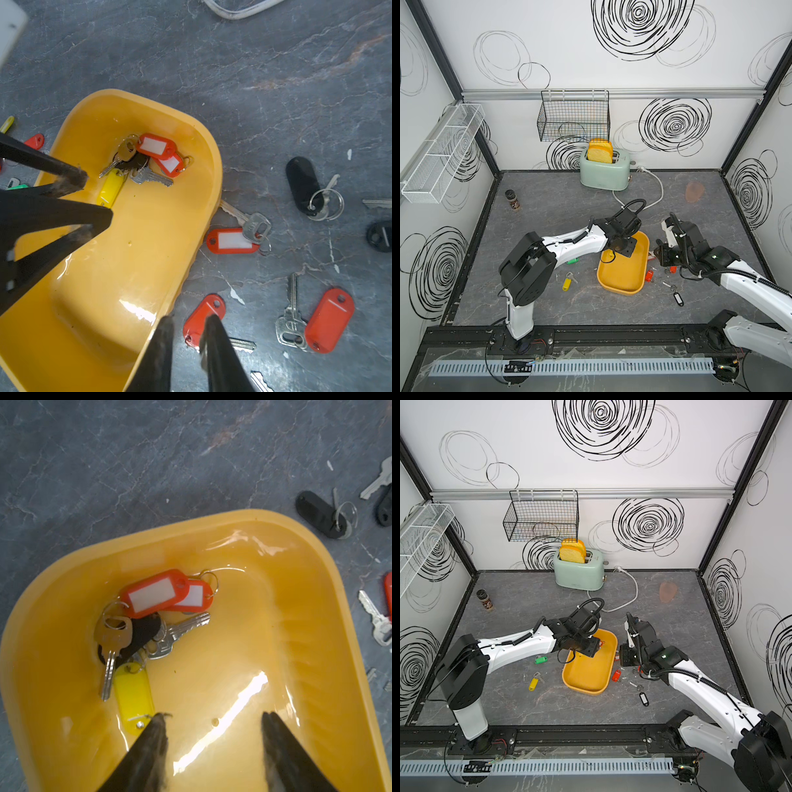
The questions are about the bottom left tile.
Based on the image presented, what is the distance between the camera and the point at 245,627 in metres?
0.17

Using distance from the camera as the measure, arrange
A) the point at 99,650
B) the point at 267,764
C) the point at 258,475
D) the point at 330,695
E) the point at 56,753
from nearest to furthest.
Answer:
1. the point at 267,764
2. the point at 56,753
3. the point at 330,695
4. the point at 99,650
5. the point at 258,475

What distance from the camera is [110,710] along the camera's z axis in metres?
0.16

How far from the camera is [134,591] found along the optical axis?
0.16 meters

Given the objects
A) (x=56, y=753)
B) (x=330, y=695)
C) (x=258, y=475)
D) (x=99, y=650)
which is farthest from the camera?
(x=258, y=475)

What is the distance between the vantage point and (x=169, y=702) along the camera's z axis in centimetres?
16.3

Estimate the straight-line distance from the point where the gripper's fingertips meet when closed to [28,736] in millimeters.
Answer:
79

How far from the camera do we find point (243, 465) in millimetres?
177

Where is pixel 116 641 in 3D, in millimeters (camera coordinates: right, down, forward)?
(-54, 29, 156)

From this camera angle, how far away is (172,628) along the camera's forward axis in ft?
0.53

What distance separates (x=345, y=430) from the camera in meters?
0.19

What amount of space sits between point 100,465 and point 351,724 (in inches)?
9.15

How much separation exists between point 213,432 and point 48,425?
118 mm

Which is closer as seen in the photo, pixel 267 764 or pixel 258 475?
pixel 267 764

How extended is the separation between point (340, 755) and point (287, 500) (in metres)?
0.18

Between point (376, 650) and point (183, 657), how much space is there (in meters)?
0.17

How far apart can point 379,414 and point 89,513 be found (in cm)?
26.7

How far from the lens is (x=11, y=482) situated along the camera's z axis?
16.1 cm

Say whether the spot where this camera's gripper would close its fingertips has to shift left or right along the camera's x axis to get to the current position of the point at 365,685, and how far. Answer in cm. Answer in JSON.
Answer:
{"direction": "right", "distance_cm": 8.3}

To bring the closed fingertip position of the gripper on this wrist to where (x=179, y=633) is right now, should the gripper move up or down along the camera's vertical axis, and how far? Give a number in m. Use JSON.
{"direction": "up", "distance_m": 0.025}

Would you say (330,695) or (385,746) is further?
(385,746)

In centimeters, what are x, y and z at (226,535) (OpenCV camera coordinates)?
(1.7, -3.1, 12.0)

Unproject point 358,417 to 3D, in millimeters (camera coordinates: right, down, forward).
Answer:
(148, -152, 188)

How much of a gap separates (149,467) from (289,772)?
0.613 ft

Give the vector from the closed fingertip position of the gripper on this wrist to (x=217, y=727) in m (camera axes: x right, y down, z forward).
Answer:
(0.008, 0.043, 0.072)

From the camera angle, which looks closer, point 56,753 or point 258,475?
point 56,753

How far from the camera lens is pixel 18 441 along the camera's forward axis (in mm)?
162
